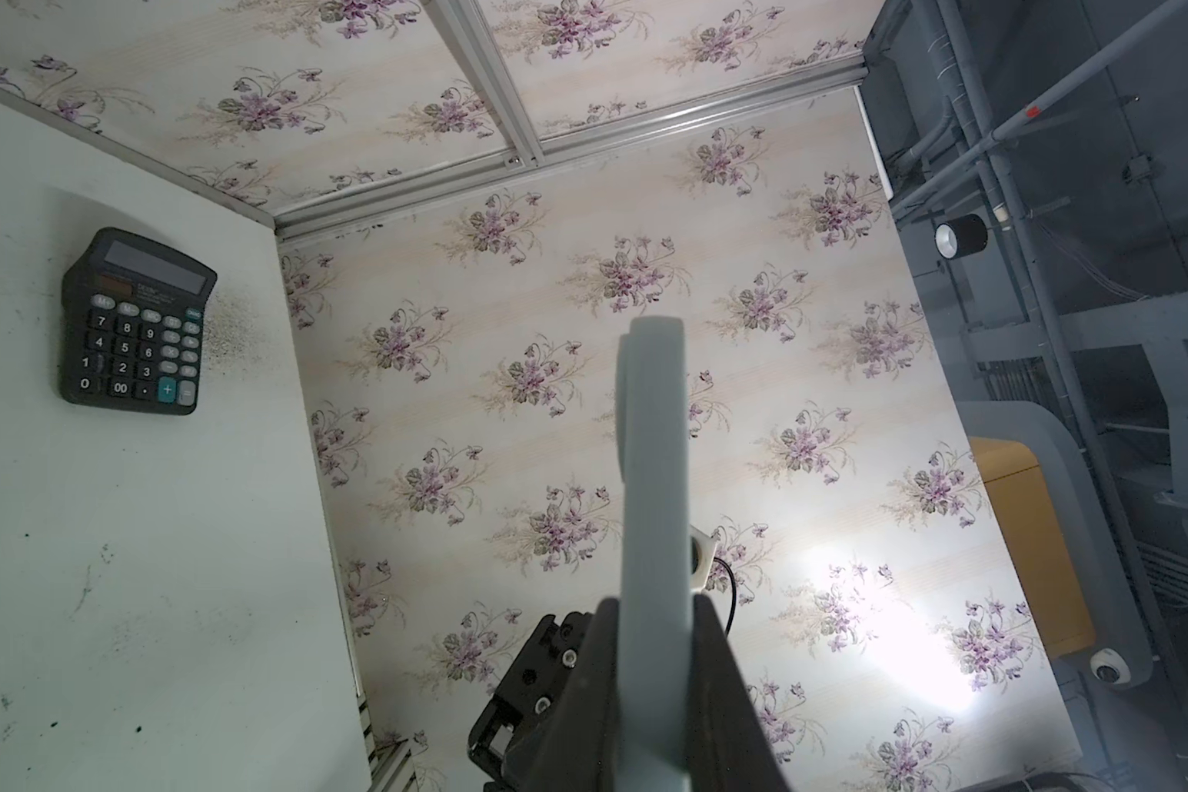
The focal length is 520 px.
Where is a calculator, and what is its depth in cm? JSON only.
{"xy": [134, 290], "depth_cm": 47.8}
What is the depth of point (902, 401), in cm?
83.1
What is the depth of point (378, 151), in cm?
73.8
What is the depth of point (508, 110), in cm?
67.6
